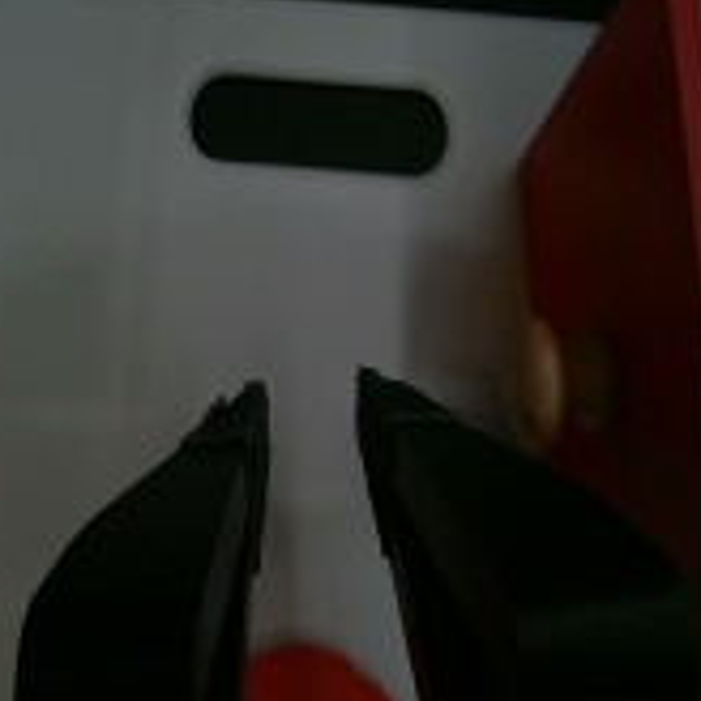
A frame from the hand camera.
Please tell me the depth of the board at pixel (36, 301) as seen from the camera.
A) 189 mm
B) 126 mm
A) 189 mm
Measure how far the board at pixel (36, 301) and the spot at (224, 121) are from each other.
A) 70 mm
B) 38 mm
C) 11 mm
D) 21 mm
A) 70 mm
Estimate the camera's range to the spot at (421, 53).
A) 211 mm
B) 116 mm
A) 211 mm
How far is the spot at (356, 211) away from the spot at (348, 173)? (Unit: millimeters)
9 mm
Tell me how far it is between the spot at (83, 2) and the spot at (356, 19).
A) 48 mm
B) 15 mm
C) 27 mm
D) 87 mm
D) 87 mm
Estimate the camera's range to the spot at (356, 19).
A) 210 mm
B) 343 mm
A) 210 mm
how far apart the spot at (421, 53) and the spot at (425, 66)
(Unit: millimeters)
4 mm
The spot at (224, 121) — depth?
A) 201 mm
B) 358 mm
A) 201 mm
